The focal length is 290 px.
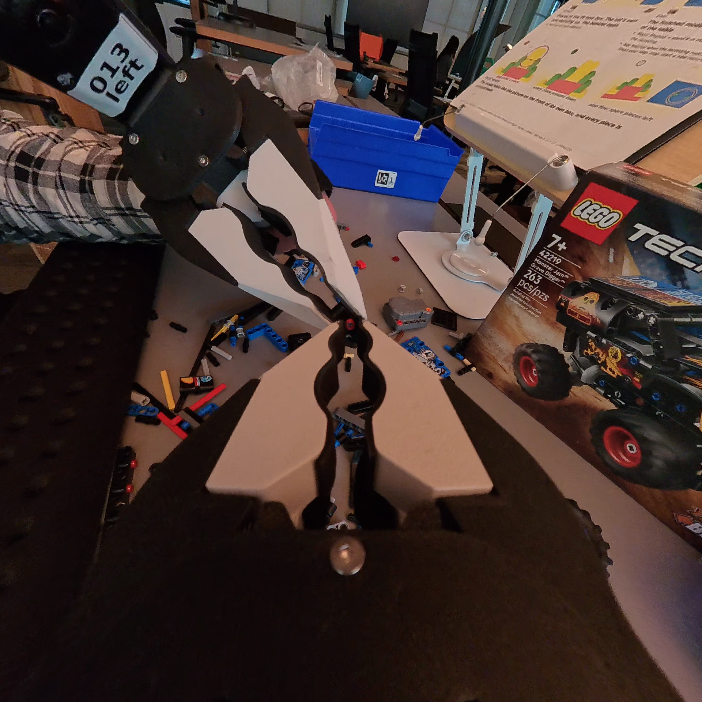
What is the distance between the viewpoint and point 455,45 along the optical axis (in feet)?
10.78

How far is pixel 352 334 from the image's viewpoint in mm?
141

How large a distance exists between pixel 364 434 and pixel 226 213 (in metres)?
0.18

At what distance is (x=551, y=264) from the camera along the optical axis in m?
0.23

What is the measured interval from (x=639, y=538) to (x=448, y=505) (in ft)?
0.94

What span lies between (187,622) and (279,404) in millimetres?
49

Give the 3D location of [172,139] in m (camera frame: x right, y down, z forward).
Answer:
(-0.093, -0.110, 0.153)

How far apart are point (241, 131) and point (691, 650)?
0.41 m

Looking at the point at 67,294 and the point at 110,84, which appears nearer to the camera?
the point at 110,84

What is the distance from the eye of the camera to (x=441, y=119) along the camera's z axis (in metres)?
2.38

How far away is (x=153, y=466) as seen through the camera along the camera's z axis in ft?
0.65

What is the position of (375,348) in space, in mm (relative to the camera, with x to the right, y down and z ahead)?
(9, -1, 110)

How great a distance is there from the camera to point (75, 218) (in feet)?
0.89

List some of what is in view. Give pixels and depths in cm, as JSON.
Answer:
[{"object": "blue plastic bin", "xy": [380, 152], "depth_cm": 55.6}, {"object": "strewn bricks", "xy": [212, 380], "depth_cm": 24.7}, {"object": "smooth grey table", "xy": [380, 212], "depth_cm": 56.1}, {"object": "printed cardboard toy box", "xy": [592, 342], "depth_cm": 22.8}]

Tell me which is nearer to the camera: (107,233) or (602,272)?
(602,272)

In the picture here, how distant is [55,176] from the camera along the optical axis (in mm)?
252

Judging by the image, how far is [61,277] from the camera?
10.66 inches

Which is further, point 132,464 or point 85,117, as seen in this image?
point 85,117
